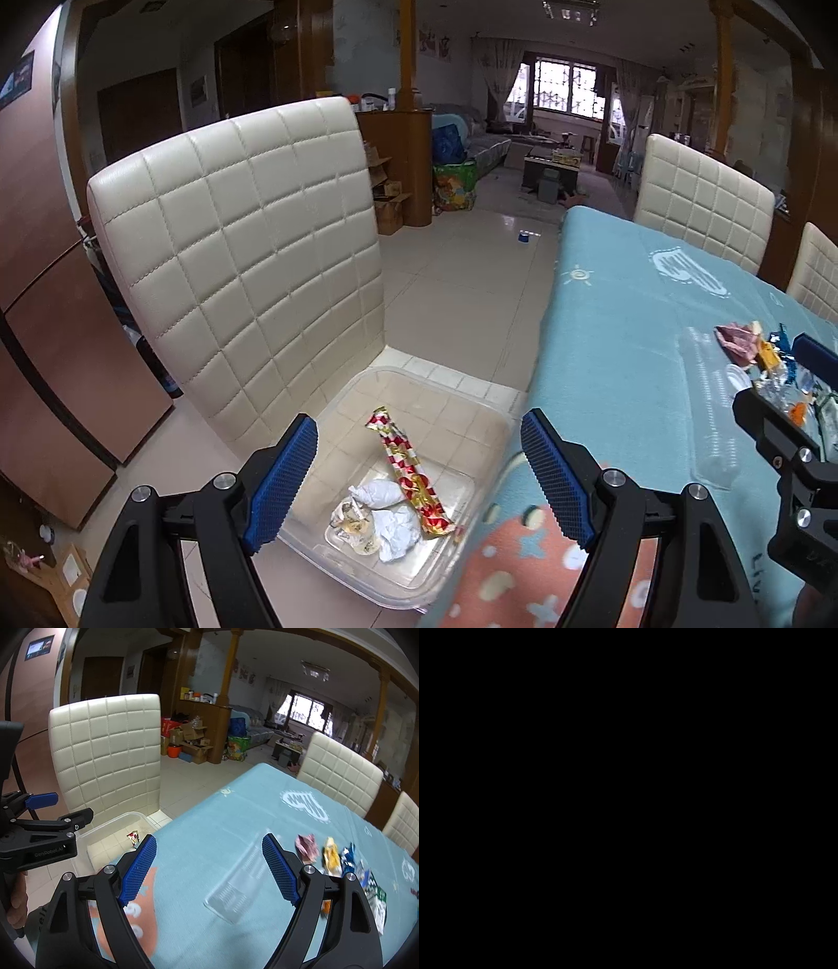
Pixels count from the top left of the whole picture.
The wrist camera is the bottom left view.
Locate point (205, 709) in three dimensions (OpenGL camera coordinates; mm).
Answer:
(-56, 1227, -2050)

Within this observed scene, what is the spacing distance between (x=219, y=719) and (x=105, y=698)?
1867 mm

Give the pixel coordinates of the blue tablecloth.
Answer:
(222,824)

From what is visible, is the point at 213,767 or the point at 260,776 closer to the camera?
the point at 260,776

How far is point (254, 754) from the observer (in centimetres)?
308.5

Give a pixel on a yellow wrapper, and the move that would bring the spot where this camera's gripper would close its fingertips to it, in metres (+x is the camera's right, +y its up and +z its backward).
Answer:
(331, 856), offset (0.228, -0.076, -0.093)

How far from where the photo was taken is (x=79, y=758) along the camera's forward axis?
34.4 centimetres

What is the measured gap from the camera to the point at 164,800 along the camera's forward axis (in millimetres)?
1498

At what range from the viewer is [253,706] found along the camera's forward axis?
14.451 ft

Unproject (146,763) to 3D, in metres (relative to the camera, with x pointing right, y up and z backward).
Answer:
(-0.224, 0.117, -0.545)

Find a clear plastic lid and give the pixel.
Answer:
(241,887)

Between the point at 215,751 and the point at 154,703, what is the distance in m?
1.852

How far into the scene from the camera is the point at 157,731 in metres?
0.512

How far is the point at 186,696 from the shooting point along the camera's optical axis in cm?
219.7

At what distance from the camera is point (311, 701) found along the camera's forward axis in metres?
3.949

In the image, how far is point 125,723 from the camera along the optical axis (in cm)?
42.1

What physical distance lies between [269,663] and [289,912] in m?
5.000

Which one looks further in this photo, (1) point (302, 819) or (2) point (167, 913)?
(1) point (302, 819)

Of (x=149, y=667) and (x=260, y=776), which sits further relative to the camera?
(x=149, y=667)

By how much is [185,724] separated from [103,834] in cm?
199.6

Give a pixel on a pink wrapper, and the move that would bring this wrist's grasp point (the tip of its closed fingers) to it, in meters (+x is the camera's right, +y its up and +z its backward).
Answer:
(306, 847), offset (0.179, -0.058, -0.119)
